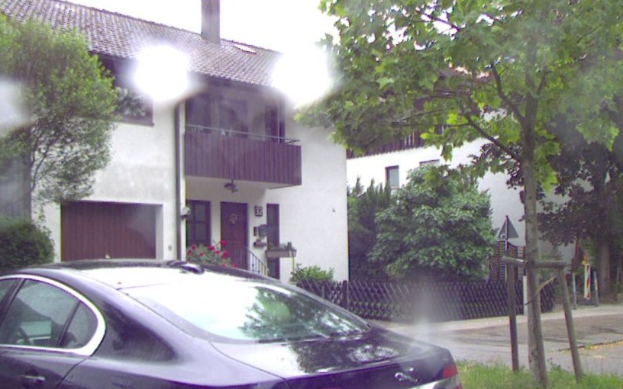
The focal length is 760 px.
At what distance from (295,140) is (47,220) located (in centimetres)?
852

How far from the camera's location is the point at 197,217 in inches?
762

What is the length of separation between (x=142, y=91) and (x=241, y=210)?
466cm

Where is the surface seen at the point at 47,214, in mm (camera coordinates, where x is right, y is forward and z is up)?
(-5358, 15051, -386)

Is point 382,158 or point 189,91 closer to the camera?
point 189,91

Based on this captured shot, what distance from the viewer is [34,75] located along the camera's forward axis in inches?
479

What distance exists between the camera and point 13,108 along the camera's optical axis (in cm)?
1120

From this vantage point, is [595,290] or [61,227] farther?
[595,290]

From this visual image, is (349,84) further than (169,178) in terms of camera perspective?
No

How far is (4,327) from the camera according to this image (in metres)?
3.95

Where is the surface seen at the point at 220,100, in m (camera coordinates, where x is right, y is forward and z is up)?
(-2.42, 20.01, 2.38)

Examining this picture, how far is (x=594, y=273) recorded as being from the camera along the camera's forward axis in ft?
88.4

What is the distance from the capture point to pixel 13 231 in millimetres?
13040

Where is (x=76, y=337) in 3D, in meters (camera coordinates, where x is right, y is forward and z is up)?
(-1.05, 3.28, -0.61)

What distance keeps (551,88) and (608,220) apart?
54.5ft

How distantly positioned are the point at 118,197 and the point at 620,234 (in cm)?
1635

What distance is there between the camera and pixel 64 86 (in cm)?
1216

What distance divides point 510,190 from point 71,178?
69.6 feet

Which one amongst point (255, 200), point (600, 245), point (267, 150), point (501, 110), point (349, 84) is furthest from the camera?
point (600, 245)

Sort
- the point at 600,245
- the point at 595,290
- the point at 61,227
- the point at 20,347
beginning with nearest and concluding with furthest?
the point at 20,347 < the point at 61,227 < the point at 595,290 < the point at 600,245

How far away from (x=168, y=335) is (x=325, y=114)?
4.38 m

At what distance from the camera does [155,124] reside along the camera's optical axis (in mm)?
17015

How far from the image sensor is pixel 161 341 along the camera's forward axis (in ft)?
14.5
